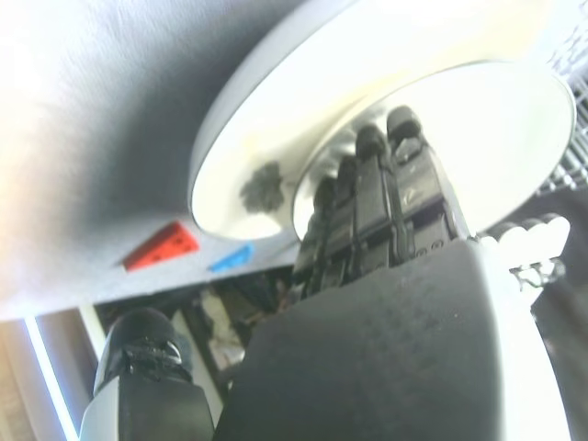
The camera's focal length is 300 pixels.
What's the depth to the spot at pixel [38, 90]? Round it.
Its depth is about 8cm.
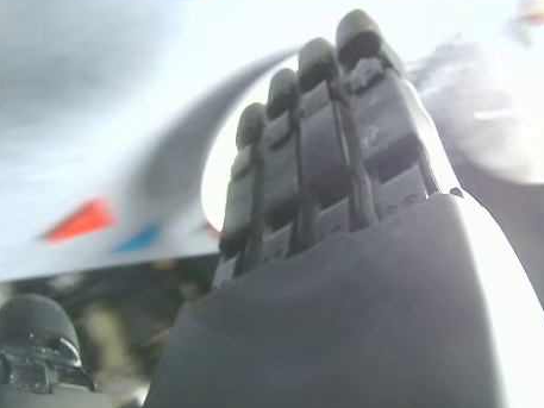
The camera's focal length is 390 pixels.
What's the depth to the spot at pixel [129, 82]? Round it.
Its depth is about 20cm.
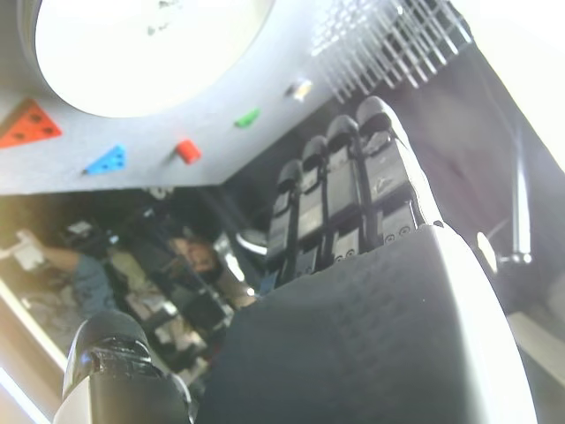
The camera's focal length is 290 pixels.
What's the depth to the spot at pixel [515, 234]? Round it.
Its depth is about 56cm.
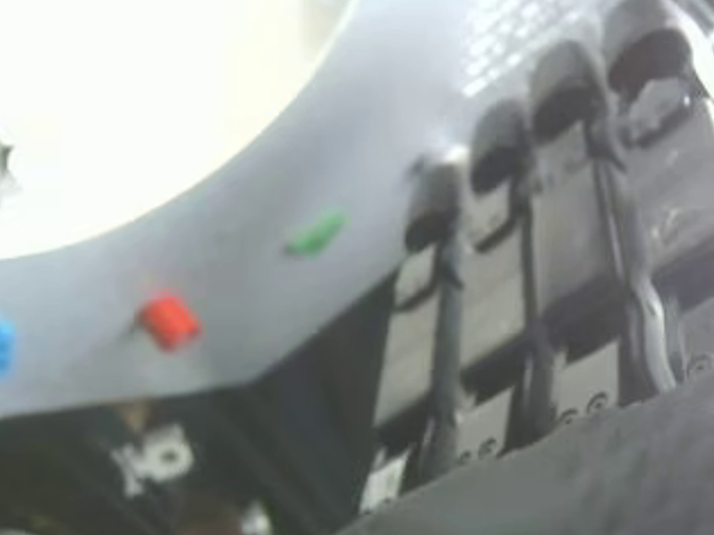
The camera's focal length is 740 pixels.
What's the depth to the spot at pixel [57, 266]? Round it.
Its depth is about 41cm.
